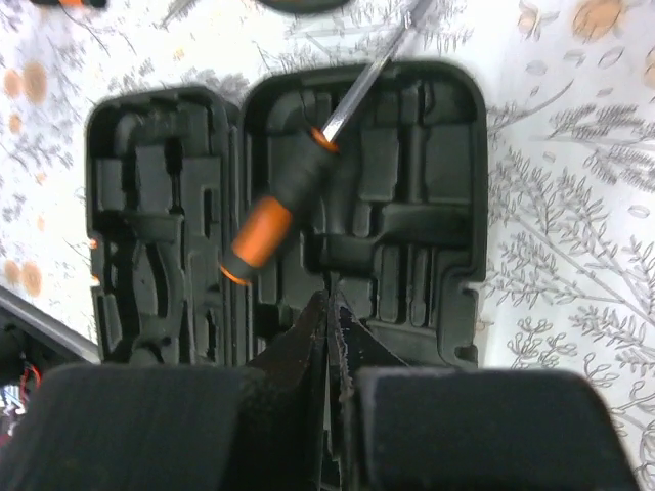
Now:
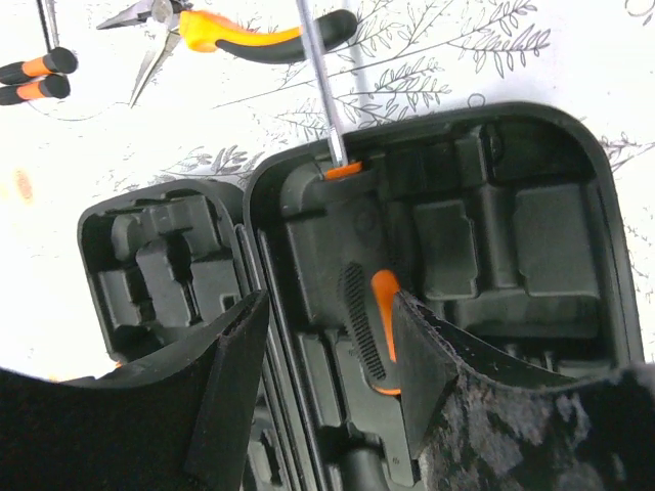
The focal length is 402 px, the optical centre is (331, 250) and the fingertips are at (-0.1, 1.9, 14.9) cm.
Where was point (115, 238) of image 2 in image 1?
[117, 136]
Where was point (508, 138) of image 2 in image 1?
[437, 96]
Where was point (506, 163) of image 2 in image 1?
[431, 111]
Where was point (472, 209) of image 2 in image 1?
[402, 136]
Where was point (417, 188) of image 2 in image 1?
[369, 120]
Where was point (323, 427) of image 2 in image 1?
[261, 304]
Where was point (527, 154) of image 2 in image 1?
[445, 107]
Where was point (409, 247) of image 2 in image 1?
[355, 158]
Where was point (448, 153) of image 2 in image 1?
[395, 100]
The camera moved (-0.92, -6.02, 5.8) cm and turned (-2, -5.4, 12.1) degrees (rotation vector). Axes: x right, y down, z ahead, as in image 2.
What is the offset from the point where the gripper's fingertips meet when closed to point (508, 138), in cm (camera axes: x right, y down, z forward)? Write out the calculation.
In image 1: (437, 96)
Lens distortion: small
Without the rotation = (437, 96) rotated by (2, 5.4, -12.1) degrees = (442, 52)
Shift in y = 52 − 138 = -86 px
Pixels from centre = 52 − 250 = -198 px
Depth = (focal length × move down − pixels from centre × move ahead) ÷ shift = (402 × (-6.02) − (-198) × 5.8) ÷ (-86) = (-2420.04 − (-1148.4)) ÷ (-86) = -1271.64 ÷ (-86) = 14.8 cm
Right of the camera = (x − centre x) × depth ÷ focal length = (508 − 331) × 14.8 ÷ 402 = 6.5 cm
Down from the camera = (y − centre y) × depth ÷ focal length = (138 − 250) × 14.8 ÷ 402 = -4.1 cm
From the fingertips = (right, down, depth) − fingertips = (6.5, -4.1, 14.8) − (-0.1, 1.9, 14.9) = (6.6, -6.0, -0.1) cm
Would closing now pinch that exact spot? no
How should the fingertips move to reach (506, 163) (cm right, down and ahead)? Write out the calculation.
In image 1: (431, 111)
Lens distortion: small
Without the rotation = (431, 111) rotated by (2, 5.4, -12.1) degrees = (439, 69)
Shift in y = 69 − 163 = -94 px
Pixels from centre = 69 − 250 = -181 px
Depth = (focal length × move down − pixels from centre × move ahead) ÷ shift = (402 × (-6.02) − (-181) × 5.8) ÷ (-94) = (-2420.04 − (-1049.8)) ÷ (-94) = -1370.24 ÷ (-94) = 14.6 cm
Right of the camera = (x − centre x) × depth ÷ focal length = (506 − 331) × 14.6 ÷ 402 = 6.4 cm
Down from the camera = (y − centre y) × depth ÷ focal length = (163 − 250) × 14.6 ÷ 402 = -3.2 cm
From the fingertips = (right, down, depth) − fingertips = (6.4, -3.2, 14.6) − (-0.1, 1.9, 14.9) = (6.5, -5.1, -0.3) cm
Would closing now pinch that exact spot? no
